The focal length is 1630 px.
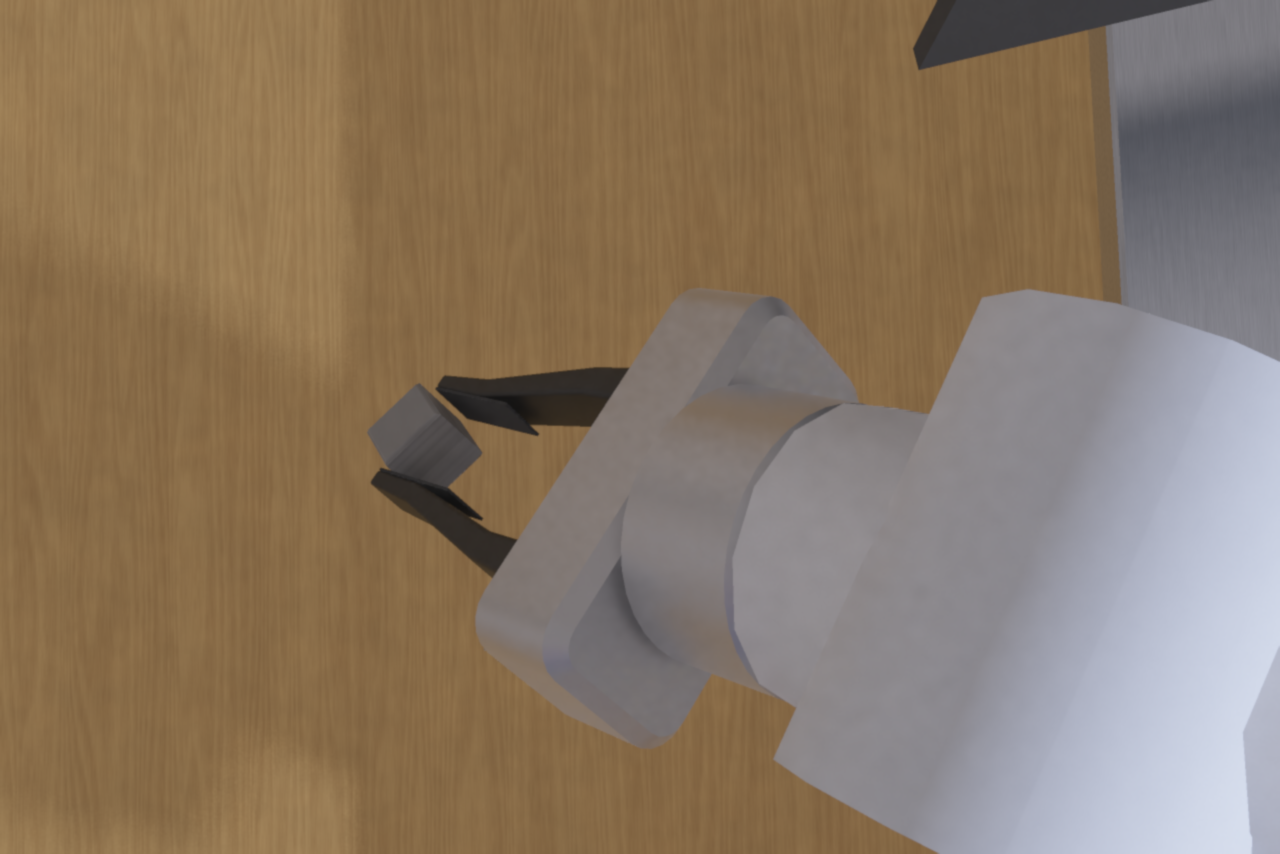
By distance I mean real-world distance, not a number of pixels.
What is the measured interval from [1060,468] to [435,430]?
0.257 metres

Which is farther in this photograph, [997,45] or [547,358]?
[547,358]

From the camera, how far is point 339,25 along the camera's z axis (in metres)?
1.356

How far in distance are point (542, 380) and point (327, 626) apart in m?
0.860

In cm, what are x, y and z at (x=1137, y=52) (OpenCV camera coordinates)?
(19.8, -14.9, 65.1)

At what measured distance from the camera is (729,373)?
418 millimetres

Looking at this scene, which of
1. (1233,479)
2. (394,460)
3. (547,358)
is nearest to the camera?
(1233,479)

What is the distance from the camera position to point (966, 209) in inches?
52.82

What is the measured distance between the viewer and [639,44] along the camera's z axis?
1.355 meters

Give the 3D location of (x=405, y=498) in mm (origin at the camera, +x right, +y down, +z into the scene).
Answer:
(-72, 22, 501)

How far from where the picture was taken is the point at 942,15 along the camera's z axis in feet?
1.694

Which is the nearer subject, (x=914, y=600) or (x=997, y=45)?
(x=914, y=600)

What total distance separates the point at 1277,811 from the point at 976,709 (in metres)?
0.057

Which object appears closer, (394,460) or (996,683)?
(996,683)

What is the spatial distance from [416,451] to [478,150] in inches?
34.06

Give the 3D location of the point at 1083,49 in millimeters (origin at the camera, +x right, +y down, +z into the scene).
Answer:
(368, -313, 1355)

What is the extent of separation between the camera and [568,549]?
0.408 meters

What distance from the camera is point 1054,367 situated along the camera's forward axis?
31.1cm

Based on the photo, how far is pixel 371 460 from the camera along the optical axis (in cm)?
132.1

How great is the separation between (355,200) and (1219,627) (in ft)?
3.693

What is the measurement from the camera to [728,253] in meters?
1.338

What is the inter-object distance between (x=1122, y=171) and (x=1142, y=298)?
5.1 centimetres

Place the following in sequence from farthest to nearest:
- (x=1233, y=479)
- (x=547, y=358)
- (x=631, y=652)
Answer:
1. (x=547, y=358)
2. (x=631, y=652)
3. (x=1233, y=479)
